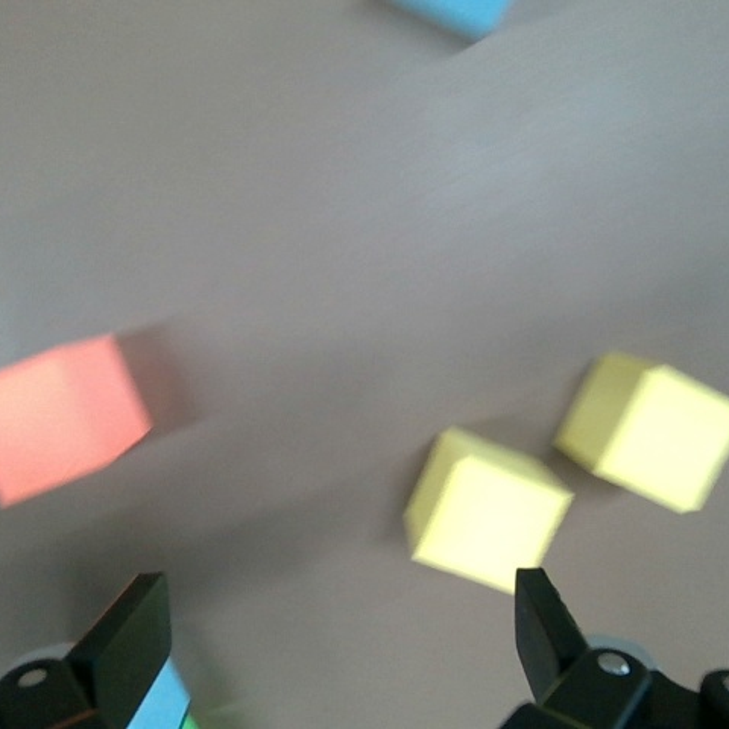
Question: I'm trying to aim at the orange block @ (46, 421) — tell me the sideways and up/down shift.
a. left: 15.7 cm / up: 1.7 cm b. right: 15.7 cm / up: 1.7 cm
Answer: a

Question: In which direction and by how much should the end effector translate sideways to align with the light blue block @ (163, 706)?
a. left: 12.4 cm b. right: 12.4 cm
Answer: a

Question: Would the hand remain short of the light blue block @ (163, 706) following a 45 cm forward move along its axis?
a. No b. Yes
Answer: a

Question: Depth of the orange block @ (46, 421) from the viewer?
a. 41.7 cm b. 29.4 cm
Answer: b

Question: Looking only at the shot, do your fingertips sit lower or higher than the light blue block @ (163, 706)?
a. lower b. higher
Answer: b

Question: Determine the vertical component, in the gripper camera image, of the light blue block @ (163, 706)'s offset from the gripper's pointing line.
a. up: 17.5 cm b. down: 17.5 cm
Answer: b

